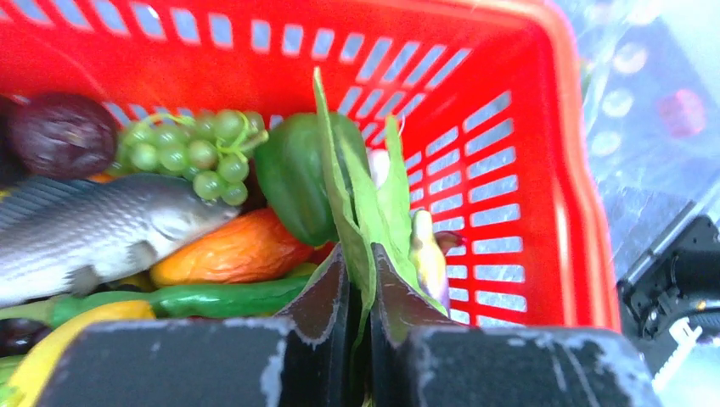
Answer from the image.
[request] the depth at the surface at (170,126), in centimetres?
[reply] Its depth is about 24.9 centimetres.
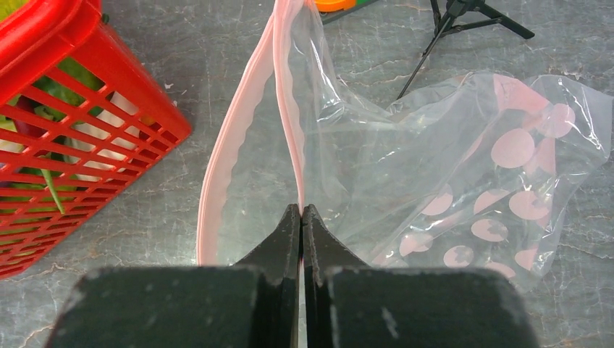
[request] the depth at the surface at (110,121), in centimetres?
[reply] Its depth is about 24.1 centimetres.
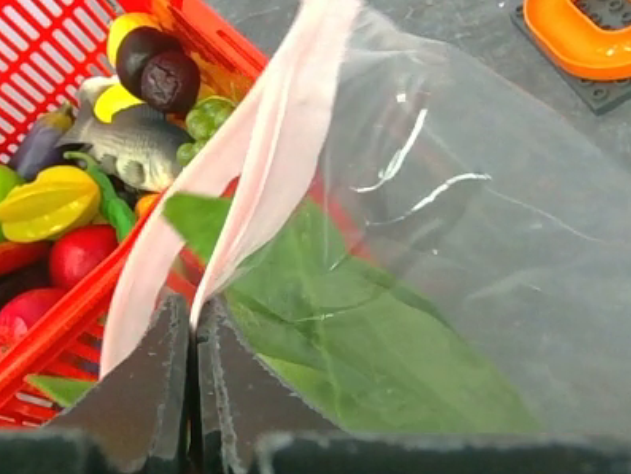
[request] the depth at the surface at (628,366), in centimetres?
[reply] Its depth is about 33.8 centimetres.
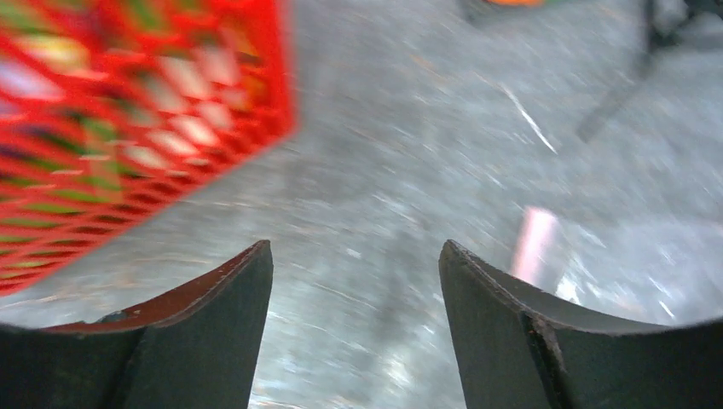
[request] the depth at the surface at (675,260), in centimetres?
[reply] Its depth is about 28.4 centimetres.
